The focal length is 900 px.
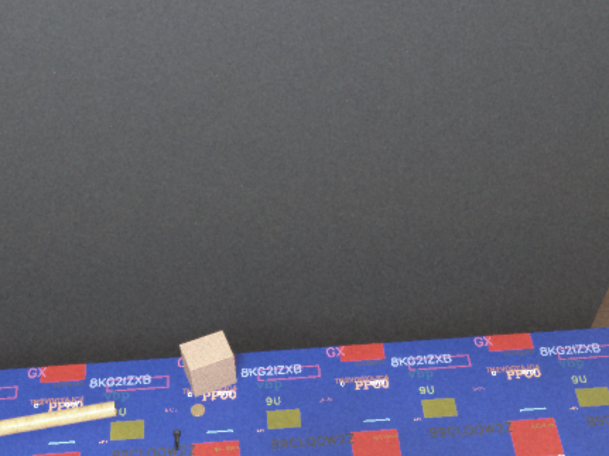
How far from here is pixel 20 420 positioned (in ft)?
4.590

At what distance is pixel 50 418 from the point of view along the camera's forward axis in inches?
55.20

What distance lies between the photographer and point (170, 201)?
1.743 metres

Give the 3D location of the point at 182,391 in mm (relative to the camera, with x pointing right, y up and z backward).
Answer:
(-200, -269, -1464)

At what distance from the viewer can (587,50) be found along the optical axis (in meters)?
1.563

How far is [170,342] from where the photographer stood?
2097 mm

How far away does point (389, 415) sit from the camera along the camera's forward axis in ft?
4.707

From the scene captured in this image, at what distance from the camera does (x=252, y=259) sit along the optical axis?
6.218ft

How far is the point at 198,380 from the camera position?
1425mm

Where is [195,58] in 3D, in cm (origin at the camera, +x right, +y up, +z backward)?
(-17.9, 27.6, -150.0)
